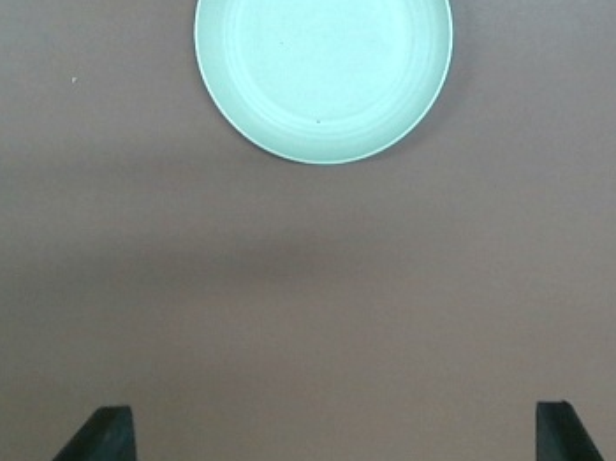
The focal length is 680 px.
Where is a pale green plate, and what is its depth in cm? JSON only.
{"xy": [324, 11], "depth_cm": 60.7}
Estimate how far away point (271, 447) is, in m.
0.683
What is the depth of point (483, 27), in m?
0.612
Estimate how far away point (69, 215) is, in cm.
64.3
